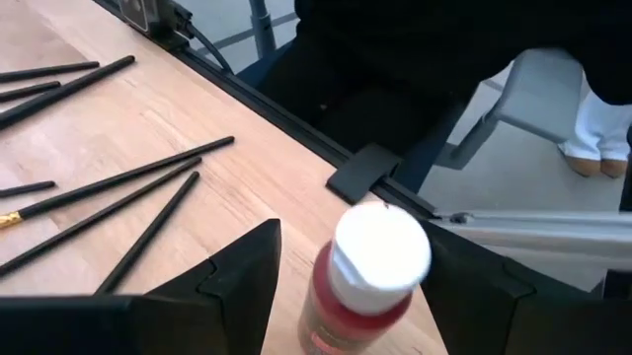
- Find the left/right offset of the red-brown paint bottle at (367, 281) relative to the tips of the gripper. (Unit: cm) Reply in plain English.
- It comes to 0.3 cm right.
